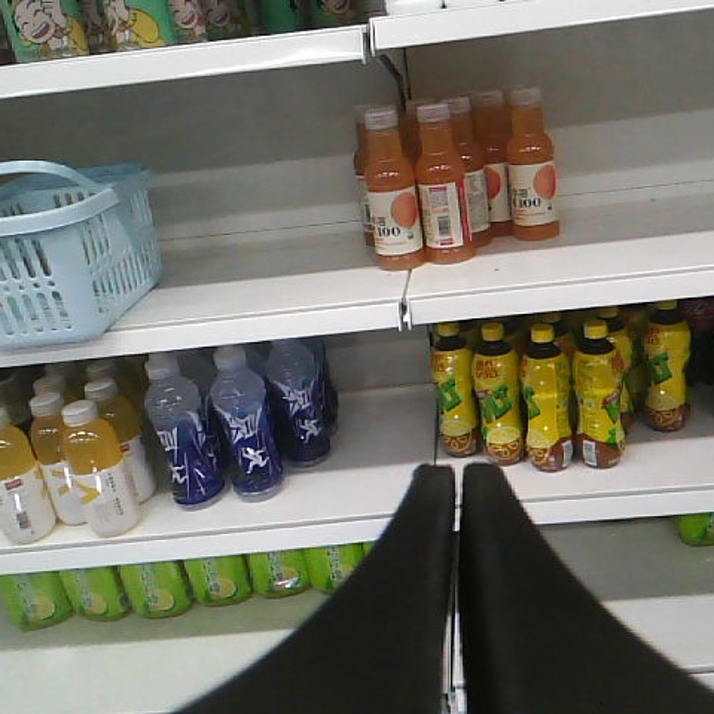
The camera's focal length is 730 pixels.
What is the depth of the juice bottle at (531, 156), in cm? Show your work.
Actual size ≈ 19.7 cm
Opposite edges: (526, 87), (537, 239)
Size in pixels = sqrt((537 - 526)^2 + (239 - 87)^2) = 152 px
Depth = focal length * actual size / size in pixels = 730 * 19.7 / 152 = 94.6 cm
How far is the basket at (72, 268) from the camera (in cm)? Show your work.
Actual size ≈ 18.8 cm
Opposite edges: (72, 170), (72, 341)
Size in pixels = 341 - 170 = 171 px
Depth = focal length * actual size / size in pixels = 730 * 18.8 / 171 = 80.3 cm
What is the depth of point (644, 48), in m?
1.071
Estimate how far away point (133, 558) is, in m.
0.992
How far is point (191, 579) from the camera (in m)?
1.194
